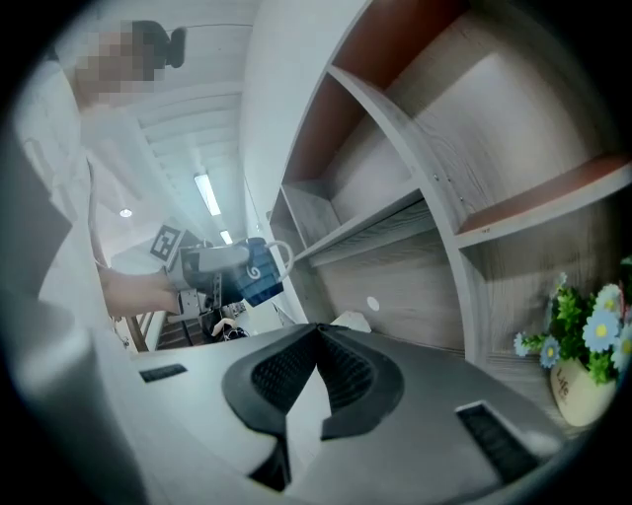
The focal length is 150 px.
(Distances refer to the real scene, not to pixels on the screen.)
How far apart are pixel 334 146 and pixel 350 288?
0.442 m

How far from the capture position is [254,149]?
1064mm

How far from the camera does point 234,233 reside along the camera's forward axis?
13.212 feet

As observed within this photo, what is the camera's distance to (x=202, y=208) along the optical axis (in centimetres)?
252.3

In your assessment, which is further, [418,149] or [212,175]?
[212,175]

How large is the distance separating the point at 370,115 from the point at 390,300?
44.2 cm

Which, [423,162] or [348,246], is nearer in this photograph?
[423,162]

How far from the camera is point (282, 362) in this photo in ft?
0.232

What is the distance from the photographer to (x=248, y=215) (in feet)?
7.911

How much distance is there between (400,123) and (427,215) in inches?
6.09

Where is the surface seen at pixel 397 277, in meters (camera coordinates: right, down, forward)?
(0.192, 0.067, 0.325)

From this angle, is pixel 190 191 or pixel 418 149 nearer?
pixel 418 149

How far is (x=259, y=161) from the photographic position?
103.1 centimetres

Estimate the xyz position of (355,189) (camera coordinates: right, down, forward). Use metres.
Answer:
(0.098, -0.149, 0.350)

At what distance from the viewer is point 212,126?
1260mm

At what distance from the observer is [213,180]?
2.066 meters

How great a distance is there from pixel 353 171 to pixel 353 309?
0.468m
